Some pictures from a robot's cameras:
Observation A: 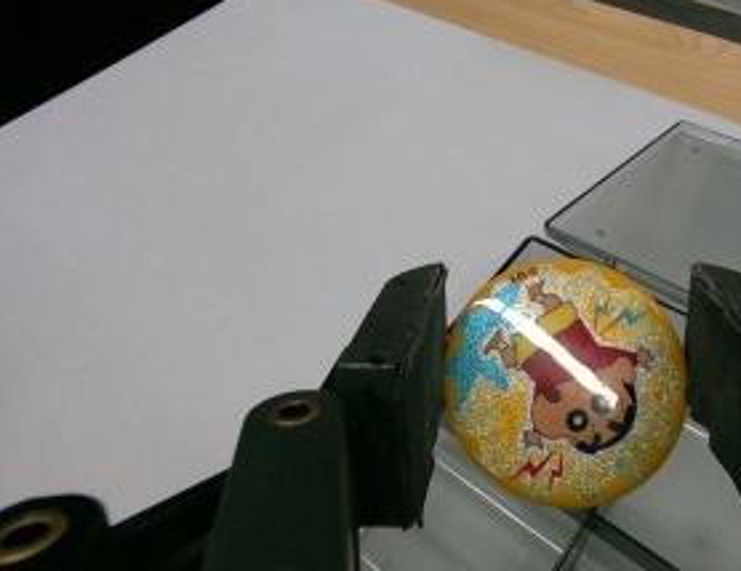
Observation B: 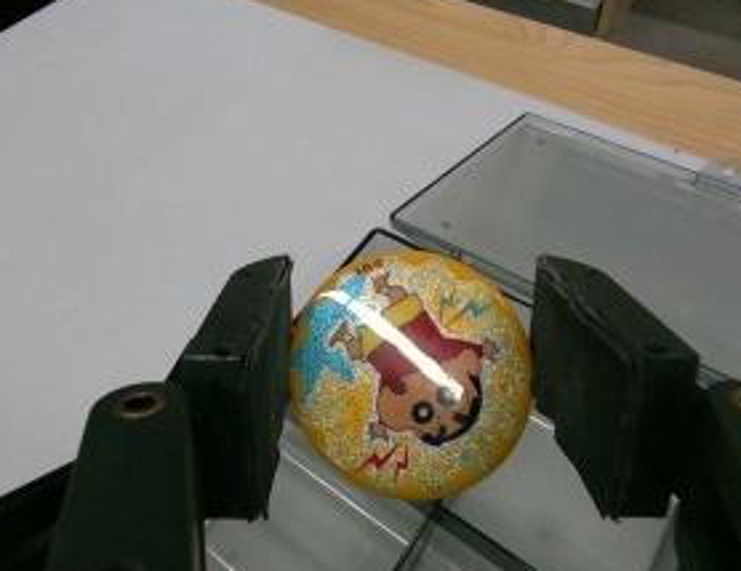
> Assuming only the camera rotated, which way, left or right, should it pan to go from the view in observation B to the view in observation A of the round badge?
Left
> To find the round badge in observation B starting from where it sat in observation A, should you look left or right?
Left
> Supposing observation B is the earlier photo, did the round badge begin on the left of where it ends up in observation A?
Yes
